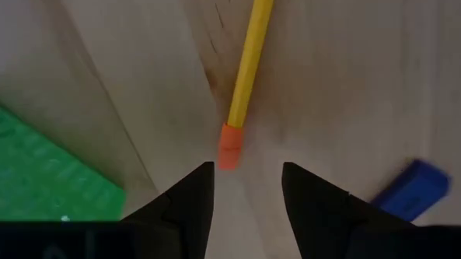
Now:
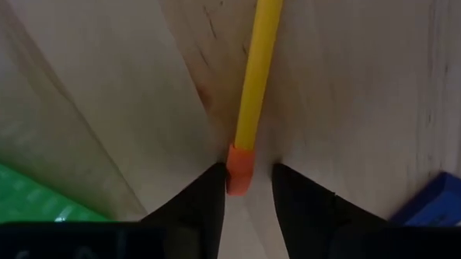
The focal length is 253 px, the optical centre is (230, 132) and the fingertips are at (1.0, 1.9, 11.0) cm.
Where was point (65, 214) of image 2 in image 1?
[81, 180]
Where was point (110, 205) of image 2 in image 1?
[121, 173]
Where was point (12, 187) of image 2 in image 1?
[32, 153]
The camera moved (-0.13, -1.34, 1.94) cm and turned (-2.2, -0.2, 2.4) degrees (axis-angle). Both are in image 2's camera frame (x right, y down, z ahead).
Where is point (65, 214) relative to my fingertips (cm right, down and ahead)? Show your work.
Same point in image 1: (81, 180)
Lens distortion: small
With the camera's turn undone = (81, 180) rotated by (2.2, 0.2, -2.4) degrees = (85, 176)
Parallax in y = 176 - 214 = -38 px
Pixels from centre = 176 - 132 = 44 px
Depth = (focal length * move down - pixels from centre * move ahead) / parallax = (253 * (-1.34) - 44 * 1.94) / (-38) = (-339.02 - 85.36) / (-38) = -424.38 / (-38) = 11.2 cm
Right of the camera = (x - centre x) * depth / focal length = (65 - 230) * 11.2 / 253 = -7.3 cm
Down from the camera = (y - centre y) * depth / focal length = (214 - 132) * 11.2 / 253 = 3.6 cm
From the fingertips = (right, down, depth) - fingertips = (-7.3, 3.6, 11.2) - (1.0, 1.9, 11.0) = (-8.3, 1.7, 0.2) cm
Would closing now pinch that exact spot? no
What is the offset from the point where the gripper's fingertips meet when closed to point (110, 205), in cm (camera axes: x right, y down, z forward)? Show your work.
Same point in image 1: (121, 173)
Lens distortion: small
With the camera's turn undone = (121, 173) rotated by (2.2, 0.2, -2.4) degrees = (124, 168)
Parallax in y = 168 - 205 = -37 px
Pixels from centre = 168 - 132 = 36 px
Depth = (focal length * move down - pixels from centre * move ahead) / parallax = (253 * (-1.34) - 36 * 1.94) / (-37) = (-339.02 - 69.84) / (-37) = -408.86 / (-37) = 11.1 cm
Right of the camera = (x - centre x) * depth / focal length = (110 - 230) * 11.1 / 253 = -5.3 cm
Down from the camera = (y - centre y) * depth / focal length = (205 - 132) * 11.1 / 253 = 3.2 cm
From the fingertips = (right, down, depth) - fingertips = (-5.3, 3.2, 11.1) - (1.0, 1.9, 11.0) = (-6.3, 1.3, 0.1) cm
Would closing now pinch that exact spot? no
